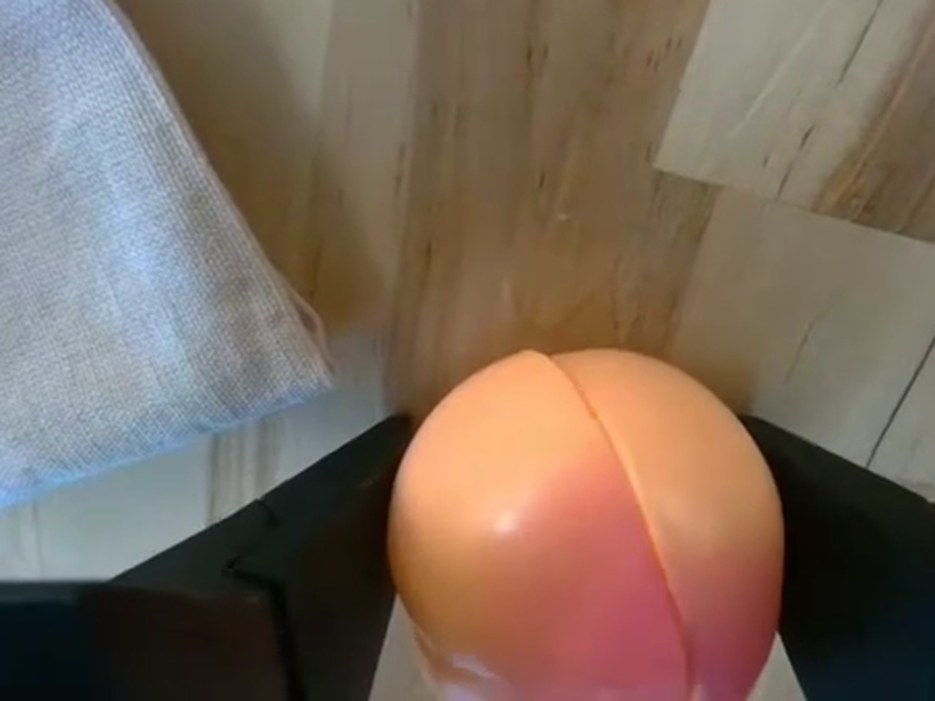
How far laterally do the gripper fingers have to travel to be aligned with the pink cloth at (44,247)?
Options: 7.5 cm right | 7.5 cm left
7.5 cm left
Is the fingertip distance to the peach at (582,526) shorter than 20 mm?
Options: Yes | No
No
